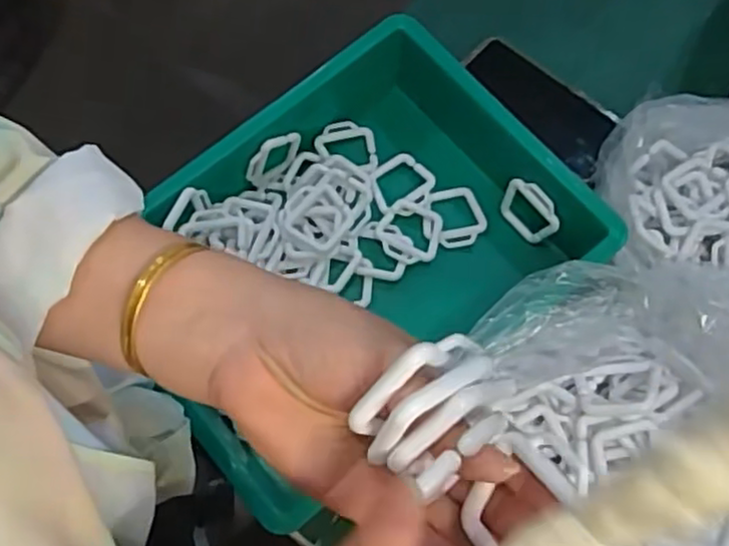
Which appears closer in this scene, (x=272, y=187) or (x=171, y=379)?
(x=171, y=379)

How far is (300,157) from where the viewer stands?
2.043 ft

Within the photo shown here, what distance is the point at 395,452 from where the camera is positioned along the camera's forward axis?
246 millimetres

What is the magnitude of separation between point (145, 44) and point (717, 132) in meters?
1.400

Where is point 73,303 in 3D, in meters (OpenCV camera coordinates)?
(-0.118, 0.012, 0.281)

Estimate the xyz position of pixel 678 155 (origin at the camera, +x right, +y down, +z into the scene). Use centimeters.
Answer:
(25.0, -9.3, 57.6)

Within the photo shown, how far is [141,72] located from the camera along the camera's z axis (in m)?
1.647

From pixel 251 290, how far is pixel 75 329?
0.248 feet

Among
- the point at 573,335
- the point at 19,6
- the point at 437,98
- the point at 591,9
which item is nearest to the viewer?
the point at 573,335

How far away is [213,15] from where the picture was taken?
5.565ft

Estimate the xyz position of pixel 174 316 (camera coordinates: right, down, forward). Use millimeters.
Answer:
(-77, 18, 285)

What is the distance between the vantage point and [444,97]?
607 millimetres

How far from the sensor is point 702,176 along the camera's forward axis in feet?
1.871

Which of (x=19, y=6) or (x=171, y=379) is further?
(x=19, y=6)

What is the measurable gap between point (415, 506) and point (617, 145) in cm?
43.4

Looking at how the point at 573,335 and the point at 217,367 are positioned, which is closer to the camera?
the point at 217,367

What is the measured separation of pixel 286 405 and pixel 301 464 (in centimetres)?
2.4

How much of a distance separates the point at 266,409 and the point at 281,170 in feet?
1.245

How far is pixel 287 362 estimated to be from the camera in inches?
10.48

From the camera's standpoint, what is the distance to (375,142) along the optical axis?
639 mm

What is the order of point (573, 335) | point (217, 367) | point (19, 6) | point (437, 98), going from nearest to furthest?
1. point (217, 367)
2. point (573, 335)
3. point (437, 98)
4. point (19, 6)

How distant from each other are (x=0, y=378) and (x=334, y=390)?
11.3 centimetres

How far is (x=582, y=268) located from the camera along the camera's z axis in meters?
0.395
